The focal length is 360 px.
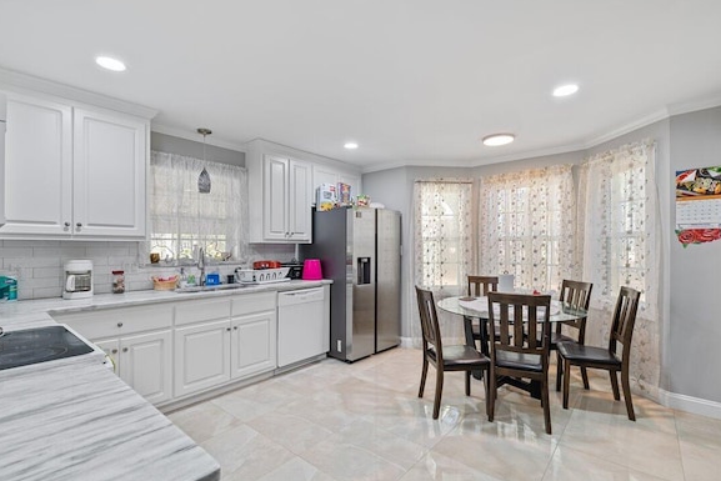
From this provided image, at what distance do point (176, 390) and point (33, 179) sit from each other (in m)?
1.78

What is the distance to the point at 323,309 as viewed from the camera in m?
3.98

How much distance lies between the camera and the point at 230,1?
1.68 m

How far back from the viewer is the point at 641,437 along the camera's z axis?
7.86 feet

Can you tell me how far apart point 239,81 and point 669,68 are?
2.77 metres

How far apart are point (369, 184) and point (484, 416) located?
3.28 m

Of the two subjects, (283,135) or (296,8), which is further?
(283,135)

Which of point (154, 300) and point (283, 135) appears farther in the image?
point (283, 135)

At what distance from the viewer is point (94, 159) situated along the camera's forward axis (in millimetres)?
2598

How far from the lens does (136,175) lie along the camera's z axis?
9.19 feet

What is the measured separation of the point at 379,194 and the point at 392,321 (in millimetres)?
1719

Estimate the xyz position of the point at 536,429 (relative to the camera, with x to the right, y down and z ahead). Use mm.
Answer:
(1231, 1324, 2492)

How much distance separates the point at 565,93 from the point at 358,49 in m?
1.60

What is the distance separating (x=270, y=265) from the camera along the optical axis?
385 cm

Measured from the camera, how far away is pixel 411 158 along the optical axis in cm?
453

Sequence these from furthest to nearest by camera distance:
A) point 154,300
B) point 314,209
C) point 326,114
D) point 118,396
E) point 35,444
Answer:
point 314,209, point 326,114, point 154,300, point 118,396, point 35,444

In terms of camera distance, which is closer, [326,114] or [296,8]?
[296,8]

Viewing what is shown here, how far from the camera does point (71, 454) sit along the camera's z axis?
1.99 ft

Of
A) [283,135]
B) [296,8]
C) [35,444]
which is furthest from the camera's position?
[283,135]

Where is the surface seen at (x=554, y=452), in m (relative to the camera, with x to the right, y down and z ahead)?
(1.20, 1.32, 2.21)

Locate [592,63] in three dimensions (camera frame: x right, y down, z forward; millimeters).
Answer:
(1406, -1073, 2229)

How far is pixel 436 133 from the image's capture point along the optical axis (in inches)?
140

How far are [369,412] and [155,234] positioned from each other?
7.99 feet
